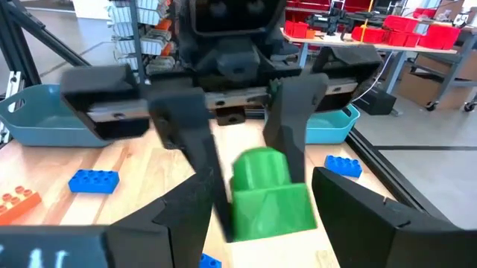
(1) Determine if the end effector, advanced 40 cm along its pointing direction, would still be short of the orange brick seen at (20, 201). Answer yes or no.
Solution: No
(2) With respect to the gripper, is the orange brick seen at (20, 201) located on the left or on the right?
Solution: Left
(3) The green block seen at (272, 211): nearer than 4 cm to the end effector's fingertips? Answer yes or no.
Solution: Yes
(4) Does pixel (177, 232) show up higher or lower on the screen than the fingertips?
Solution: Lower
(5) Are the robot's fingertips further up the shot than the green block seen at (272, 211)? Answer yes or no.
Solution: Yes
